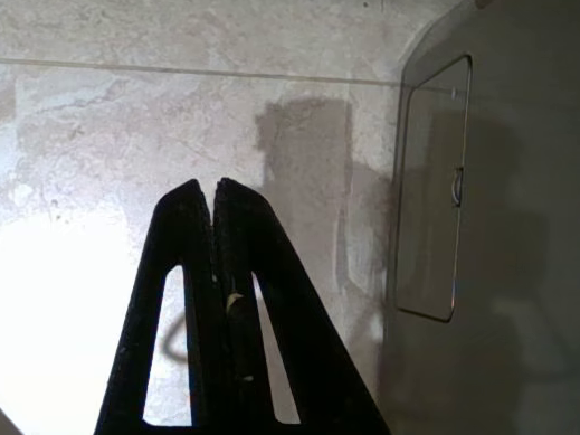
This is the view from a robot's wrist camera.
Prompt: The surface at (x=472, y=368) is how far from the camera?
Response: That's 16.0 inches.

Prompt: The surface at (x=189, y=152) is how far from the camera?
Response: That's 21.7 inches.

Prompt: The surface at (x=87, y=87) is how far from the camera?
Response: That's 21.2 inches.

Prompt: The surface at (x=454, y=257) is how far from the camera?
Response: That's 17.4 inches.

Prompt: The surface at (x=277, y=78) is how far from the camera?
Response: That's 22.1 inches.

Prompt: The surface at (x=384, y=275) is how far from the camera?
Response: That's 22.6 inches.

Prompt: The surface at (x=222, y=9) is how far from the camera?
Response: Maybe 21.9 inches.

